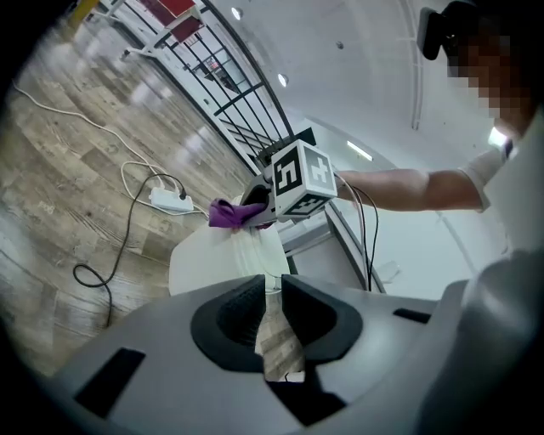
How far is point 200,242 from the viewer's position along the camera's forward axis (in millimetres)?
347

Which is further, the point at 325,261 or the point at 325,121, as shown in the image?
the point at 325,121

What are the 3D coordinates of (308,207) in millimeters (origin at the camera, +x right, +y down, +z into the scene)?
(49, -7, 171)

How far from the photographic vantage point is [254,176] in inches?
93.14

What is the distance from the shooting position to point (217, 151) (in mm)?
1316

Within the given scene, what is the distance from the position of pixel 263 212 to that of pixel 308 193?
0.115 metres

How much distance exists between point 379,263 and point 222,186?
1717 millimetres

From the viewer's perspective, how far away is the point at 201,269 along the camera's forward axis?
11.94 inches

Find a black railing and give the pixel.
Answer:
(229, 93)

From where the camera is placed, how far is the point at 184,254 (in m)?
0.372

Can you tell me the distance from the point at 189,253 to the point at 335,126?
3520 mm

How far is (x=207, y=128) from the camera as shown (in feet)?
4.446

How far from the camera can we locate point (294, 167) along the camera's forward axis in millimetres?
146

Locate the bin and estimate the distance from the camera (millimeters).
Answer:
(212, 260), 290 millimeters

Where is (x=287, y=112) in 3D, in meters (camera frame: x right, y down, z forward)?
(0.601, -3.819, 4.145)

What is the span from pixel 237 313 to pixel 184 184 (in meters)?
0.809

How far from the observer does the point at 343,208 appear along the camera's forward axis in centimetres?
136.6

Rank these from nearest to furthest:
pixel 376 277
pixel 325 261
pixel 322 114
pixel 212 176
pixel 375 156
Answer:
pixel 376 277
pixel 212 176
pixel 325 261
pixel 375 156
pixel 322 114

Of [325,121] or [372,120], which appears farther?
[325,121]
